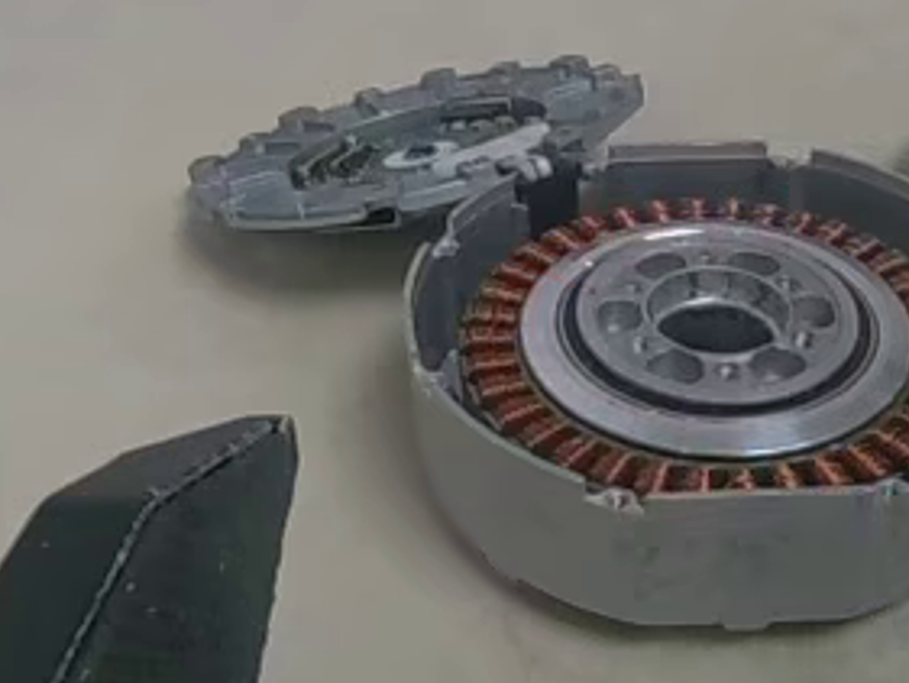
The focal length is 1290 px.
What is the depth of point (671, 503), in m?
0.16
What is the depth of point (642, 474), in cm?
17.0
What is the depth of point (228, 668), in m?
0.09
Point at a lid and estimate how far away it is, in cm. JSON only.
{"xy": [415, 140], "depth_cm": 25.1}
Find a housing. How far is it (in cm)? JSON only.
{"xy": [719, 373], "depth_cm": 18.5}
